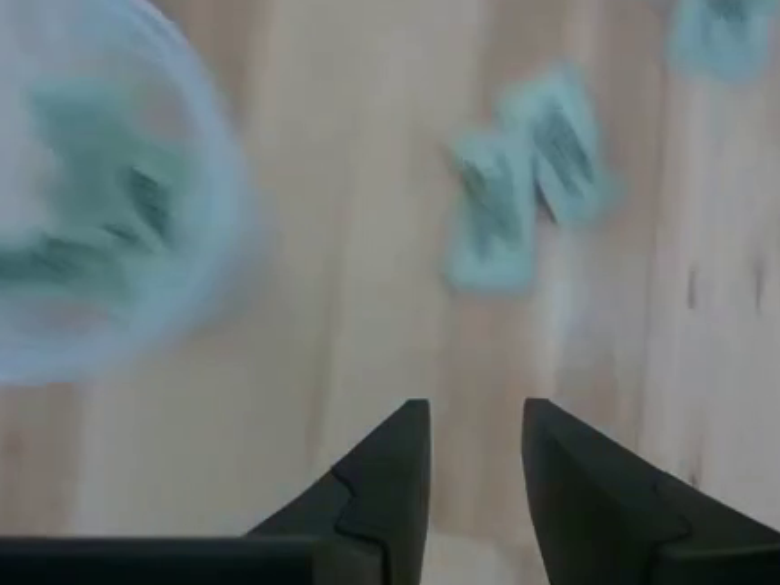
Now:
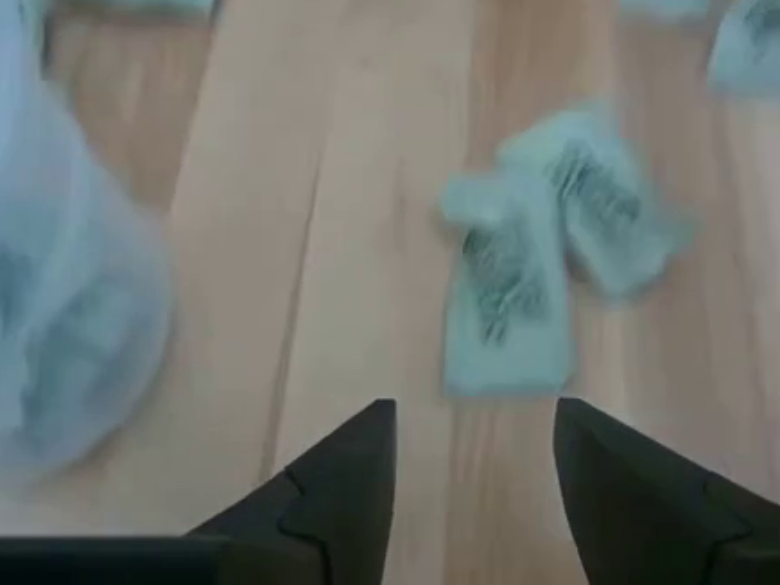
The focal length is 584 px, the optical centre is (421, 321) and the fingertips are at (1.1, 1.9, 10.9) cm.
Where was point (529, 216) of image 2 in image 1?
[512, 163]
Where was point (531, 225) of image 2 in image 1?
[513, 171]
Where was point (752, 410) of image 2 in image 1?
[644, 311]
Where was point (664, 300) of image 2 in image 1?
[600, 231]
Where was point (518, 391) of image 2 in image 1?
[495, 288]
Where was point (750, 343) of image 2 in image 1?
[652, 266]
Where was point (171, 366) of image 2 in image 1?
[255, 261]
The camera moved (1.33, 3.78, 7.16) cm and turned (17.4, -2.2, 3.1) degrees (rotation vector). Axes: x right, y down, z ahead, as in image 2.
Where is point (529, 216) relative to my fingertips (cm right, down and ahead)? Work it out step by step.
In image 1: (512, 163)
Lens distortion: small
With the camera's turn undone = (512, 163) rotated by (-17.4, 2.2, -3.1) degrees = (528, 338)
Parallax in y = 338 − 216 = 122 px
Pixels from centre = 338 − 321 = 17 px
Depth = (focal length × move down − pixels from centre × move ahead) / parallax = (584 × 3.78 − 17 × 7.16) / 122 = (2207.52 − 121.72) / 122 = 2085.8 / 122 = 17.1 cm
Right of the camera = (x − centre x) × depth / focal length = (529 − 421) × 17.1 / 584 = 3.2 cm
Down from the camera = (y − centre y) × depth / focal length = (216 − 321) × 17.1 / 584 = -3.1 cm
Offset = (right, down, depth) − fingertips = (3.2, -3.1, 17.1) − (1.1, 1.9, 10.9) = (2.1, -5.0, 6.2) cm
Would closing now pinch that exact spot? no
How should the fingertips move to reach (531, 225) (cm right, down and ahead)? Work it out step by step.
In image 1: (513, 171)
Lens distortion: small
With the camera's turn undone = (513, 171) rotated by (-17.4, 2.2, -3.1) degrees = (530, 346)
Parallax in y = 346 − 225 = 121 px
Pixels from centre = 346 − 321 = 25 px
Depth = (focal length × move down − pixels from centre × move ahead) / parallax = (584 × 3.78 − 25 × 7.16) / 121 = (2207.52 − 179) / 121 = 2028.52 / 121 = 16.8 cm
Right of the camera = (x − centre x) × depth / focal length = (531 − 421) × 16.8 / 584 = 3.2 cm
Down from the camera = (y − centre y) × depth / focal length = (225 − 321) × 16.8 / 584 = -2.8 cm
Offset = (right, down, depth) − fingertips = (3.2, -2.8, 16.8) − (1.1, 1.9, 10.9) = (2.1, -4.7, 5.9) cm
Would closing now pinch that exact spot? no
